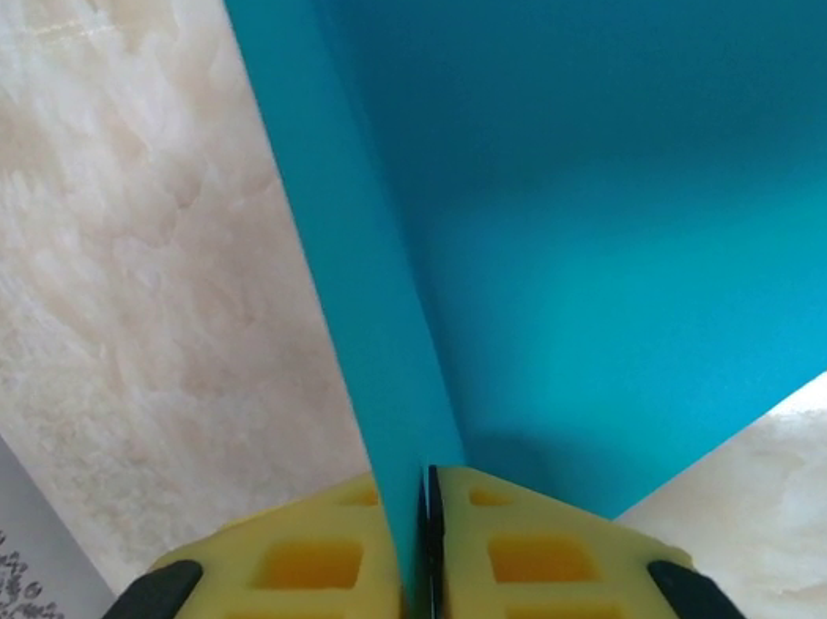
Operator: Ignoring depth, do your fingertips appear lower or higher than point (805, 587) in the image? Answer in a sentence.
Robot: In the image, the fingertips appear higher than point (805, 587).
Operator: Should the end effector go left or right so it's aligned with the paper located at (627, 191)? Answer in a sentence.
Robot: The paper located at (627, 191) is positioned to the gripper's right.
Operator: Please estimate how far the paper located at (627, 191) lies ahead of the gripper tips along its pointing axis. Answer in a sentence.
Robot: Along the tool axis, the paper located at (627, 191) sits beyond the tool tip by 34 mm.
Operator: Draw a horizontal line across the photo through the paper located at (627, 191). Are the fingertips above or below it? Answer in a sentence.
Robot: In the photo, the fingertips are below the paper located at (627, 191).
